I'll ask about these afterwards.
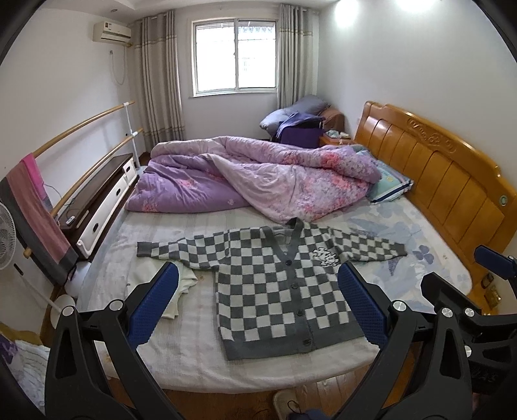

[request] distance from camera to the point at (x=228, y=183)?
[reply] 1186 mm
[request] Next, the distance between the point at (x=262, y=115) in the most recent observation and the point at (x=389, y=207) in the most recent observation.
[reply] 2643 mm
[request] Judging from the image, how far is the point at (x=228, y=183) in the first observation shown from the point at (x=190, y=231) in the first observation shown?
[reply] 384 mm
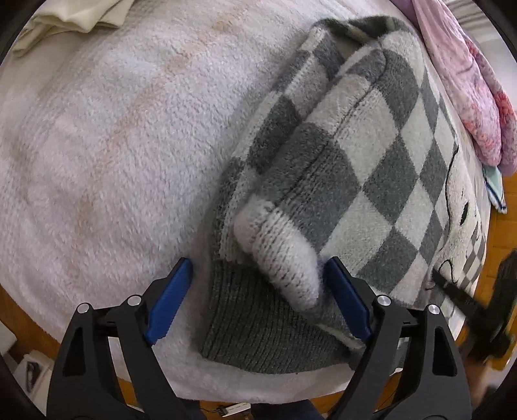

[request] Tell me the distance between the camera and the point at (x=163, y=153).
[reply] 108 mm
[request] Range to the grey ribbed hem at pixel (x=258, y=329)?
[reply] 112 mm
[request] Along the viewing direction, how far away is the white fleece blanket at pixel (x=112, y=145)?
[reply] 97 mm
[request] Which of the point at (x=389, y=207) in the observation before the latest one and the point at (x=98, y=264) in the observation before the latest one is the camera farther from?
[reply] The point at (x=389, y=207) in the observation before the latest one
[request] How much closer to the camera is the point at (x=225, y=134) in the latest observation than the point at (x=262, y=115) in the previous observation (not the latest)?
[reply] 2984 mm
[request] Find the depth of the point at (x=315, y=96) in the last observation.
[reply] 122 mm
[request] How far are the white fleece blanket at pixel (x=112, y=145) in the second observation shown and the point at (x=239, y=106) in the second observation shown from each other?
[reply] 89 mm
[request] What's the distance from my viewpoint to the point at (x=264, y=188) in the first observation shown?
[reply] 1103 mm
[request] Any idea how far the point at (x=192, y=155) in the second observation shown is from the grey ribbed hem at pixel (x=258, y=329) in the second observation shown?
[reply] 119 mm
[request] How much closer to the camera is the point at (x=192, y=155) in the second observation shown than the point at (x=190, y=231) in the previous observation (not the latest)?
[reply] 865 mm
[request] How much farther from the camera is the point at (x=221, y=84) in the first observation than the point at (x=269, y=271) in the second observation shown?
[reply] 2742 mm
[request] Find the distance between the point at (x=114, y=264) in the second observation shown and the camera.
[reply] 101 mm
